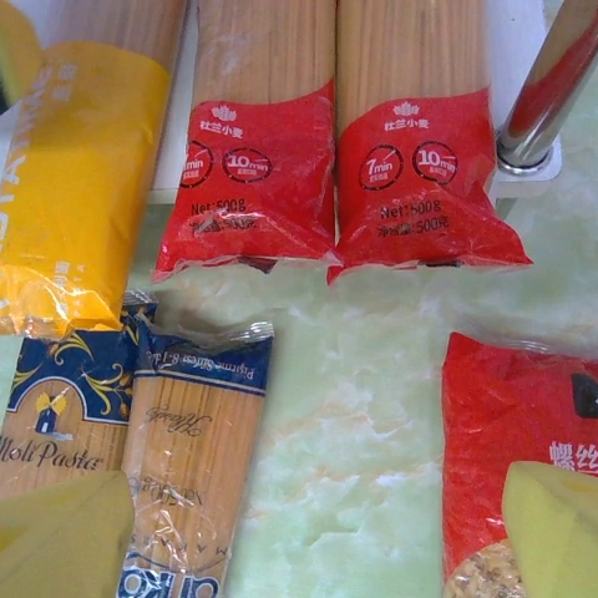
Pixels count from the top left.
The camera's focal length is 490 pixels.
Sorting the spaghetti packet near (194, 436) and the shiny shelf post near (561, 75) by pixel row counted from the top, smallest first, which ends up first in the list: the shiny shelf post near (561, 75) or the spaghetti packet near (194, 436)?
Answer:
The shiny shelf post.
To stop the shiny shelf post near (561, 75) from being pushed sideways into the spaghetti packet near (194, 436), which side of the shiny shelf post near (561, 75) should a stopper go on, right or left, as the camera sees it?
Answer:
Left.
Numbering the items starting from the image's left edge, which gets number 1, the shiny shelf post near (561, 75) or the spaghetti packet near (194, 436)?
Answer:
The spaghetti packet.
If y coordinates were measured upward from the bottom edge of the photo, which of the spaghetti packet near (194, 436) or the shiny shelf post near (561, 75) would have the larger y?
Answer:
The shiny shelf post.
